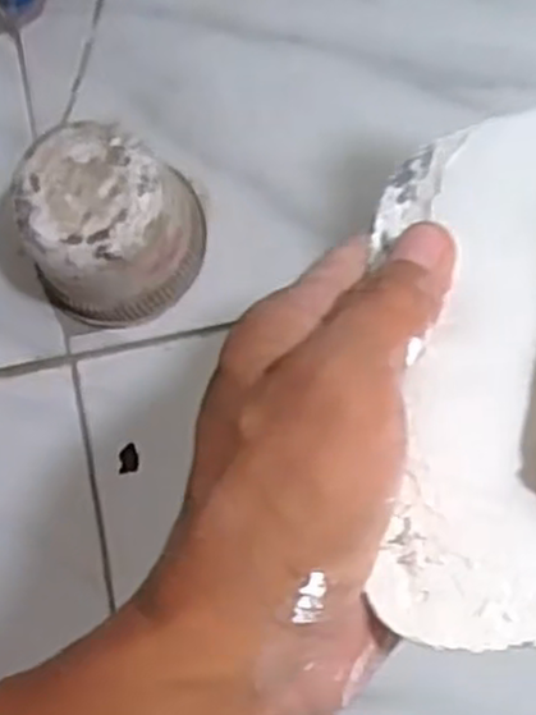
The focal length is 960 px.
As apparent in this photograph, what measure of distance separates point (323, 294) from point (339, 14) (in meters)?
0.339

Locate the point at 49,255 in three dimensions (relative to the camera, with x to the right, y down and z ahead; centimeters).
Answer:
(-10.2, -4.7, 46.1)

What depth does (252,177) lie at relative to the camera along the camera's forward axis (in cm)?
53.4

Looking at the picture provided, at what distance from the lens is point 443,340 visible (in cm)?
24.0

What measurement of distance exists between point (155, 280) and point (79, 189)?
5.9 centimetres

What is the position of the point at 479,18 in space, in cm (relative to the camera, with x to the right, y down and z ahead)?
(11.3, -17.8, 53.3)

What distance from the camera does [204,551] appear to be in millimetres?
207

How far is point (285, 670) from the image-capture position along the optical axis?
0.673ft

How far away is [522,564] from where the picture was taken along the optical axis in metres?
0.202

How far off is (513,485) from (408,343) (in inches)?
1.63

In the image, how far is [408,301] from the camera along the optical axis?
229 mm

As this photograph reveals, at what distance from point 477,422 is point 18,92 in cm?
42.6

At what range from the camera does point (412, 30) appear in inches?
21.13

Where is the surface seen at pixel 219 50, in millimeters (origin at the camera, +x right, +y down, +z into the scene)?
(-26, -167, 552)

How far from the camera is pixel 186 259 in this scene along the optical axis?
0.518 metres

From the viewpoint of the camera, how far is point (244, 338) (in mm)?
235

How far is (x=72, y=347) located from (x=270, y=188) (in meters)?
0.138

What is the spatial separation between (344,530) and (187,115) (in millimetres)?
388
